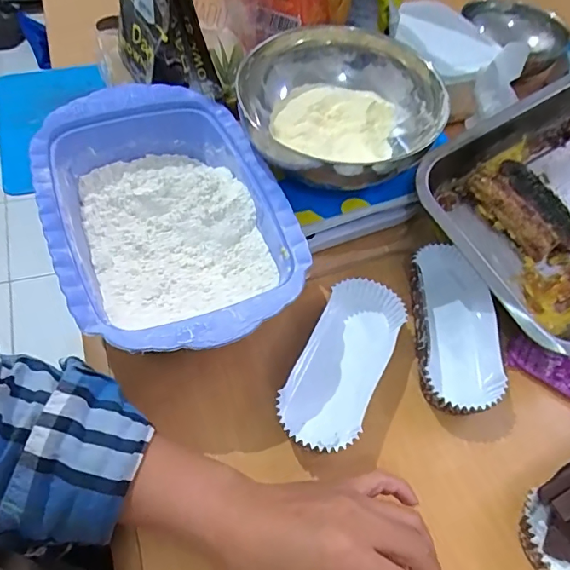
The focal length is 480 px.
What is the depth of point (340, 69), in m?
0.38
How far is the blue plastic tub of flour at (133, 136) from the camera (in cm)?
39.2
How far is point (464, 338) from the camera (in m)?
0.38
